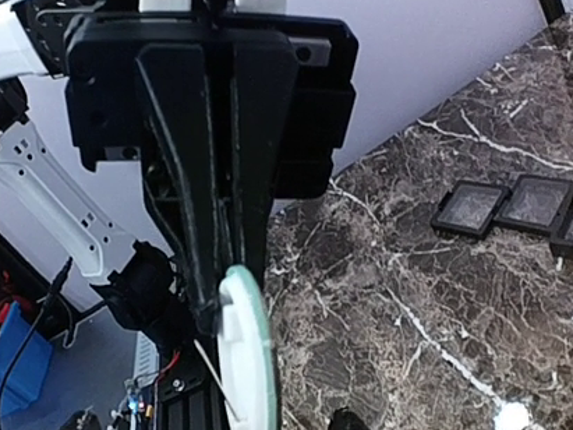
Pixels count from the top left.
point (243, 423) vs point (416, 13) farther: point (416, 13)
more distant of point (519, 296) / point (326, 154): point (519, 296)
front-most of point (470, 74), point (248, 138): point (248, 138)
estimated depth of point (473, 95): 65.1 centimeters
3D dist point (243, 423) to point (248, 138): 7.0 centimeters
